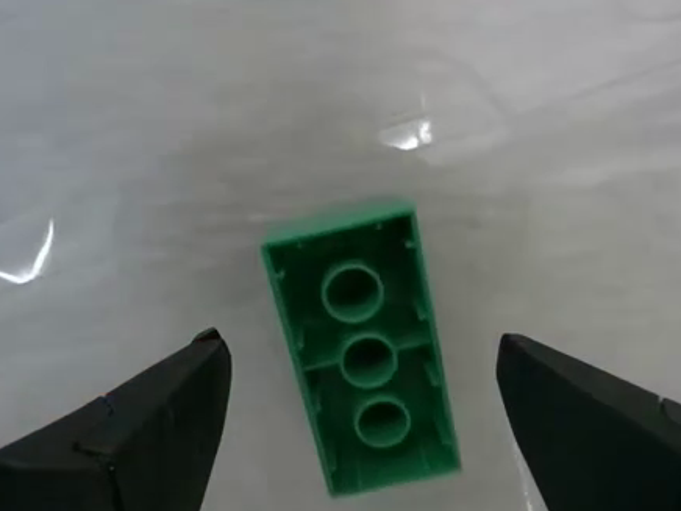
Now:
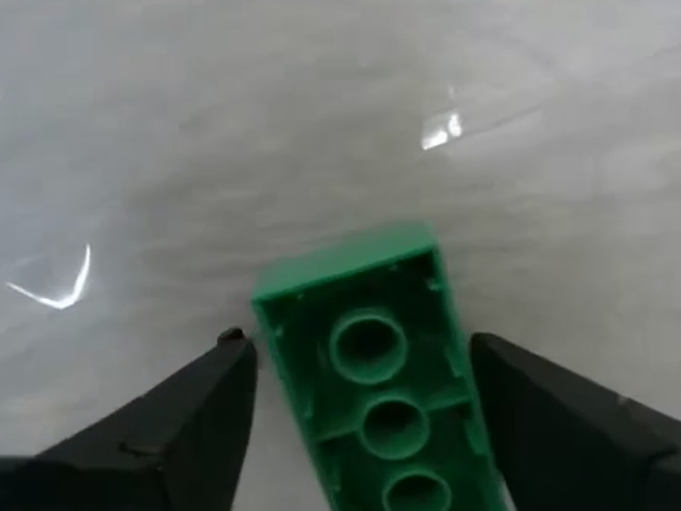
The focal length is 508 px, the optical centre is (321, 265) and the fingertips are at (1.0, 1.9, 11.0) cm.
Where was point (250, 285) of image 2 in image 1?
[254, 242]
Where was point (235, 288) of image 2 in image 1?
[238, 248]
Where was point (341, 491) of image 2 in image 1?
[321, 412]
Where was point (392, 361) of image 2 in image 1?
[371, 305]
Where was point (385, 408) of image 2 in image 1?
[362, 344]
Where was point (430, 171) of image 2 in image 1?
[401, 166]
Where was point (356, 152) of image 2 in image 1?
[339, 140]
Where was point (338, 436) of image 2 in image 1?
[322, 367]
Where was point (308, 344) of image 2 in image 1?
[304, 288]
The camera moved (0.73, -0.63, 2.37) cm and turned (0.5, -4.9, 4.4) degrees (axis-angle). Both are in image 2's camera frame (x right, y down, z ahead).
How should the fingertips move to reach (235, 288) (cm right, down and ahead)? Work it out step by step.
Same point in image 1: (238, 248)
Lens distortion: small
Without the rotation = (238, 248) rotated by (-0.5, 4.9, -4.4) degrees = (281, 257)
Parallax in x = 281 − 235 = 46 px
Pixels from centre = 281 − 321 = -40 px
Depth = (focal length × move right − pixels from centre × move ahead) / parallax = (508 × 0.73 − (-40) × 2.37) / 46 = (370.84 − (-94.8)) / 46 = 465.64 / 46 = 10.1 cm
Right of the camera = (x − centre x) × depth / focal length = (235 − 321) × 10.1 / 508 = -1.7 cm
Down from the camera = (y − centre y) × depth / focal length = (288 − 265) × 10.1 / 508 = 0.5 cm
Offset = (right, down, depth) − fingertips = (-1.7, 0.5, 10.1) − (1.0, 1.9, 11.0) = (-2.7, -1.4, -0.9) cm
Would the fingertips close on that exact spot? maybe
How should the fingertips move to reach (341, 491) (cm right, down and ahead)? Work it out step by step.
Same point in image 1: (321, 412)
Lens distortion: small
Without the rotation = (321, 412) rotated by (-0.5, 4.9, -4.4) degrees = (376, 415)
Parallax in y = 415 − 491 = -76 px
Pixels from centre = 415 − 265 = 150 px
Depth = (focal length × move down − pixels from centre × move ahead) / parallax = (508 × (-0.63) − 150 × 2.37) / (-76) = (-320.04 − 355.5) / (-76) = -675.54 / (-76) = 8.9 cm
Right of the camera = (x − centre x) × depth / focal length = (341 − 321) × 8.9 / 508 = 0.4 cm
Down from the camera = (y − centre y) × depth / focal length = (491 − 265) × 8.9 / 508 = 4.0 cm
Offset = (right, down, depth) − fingertips = (0.4, 4.0, 8.9) − (1.0, 1.9, 11.0) = (-0.6, 2.1, -2.1) cm
Would the fingertips close on that exact spot? maybe
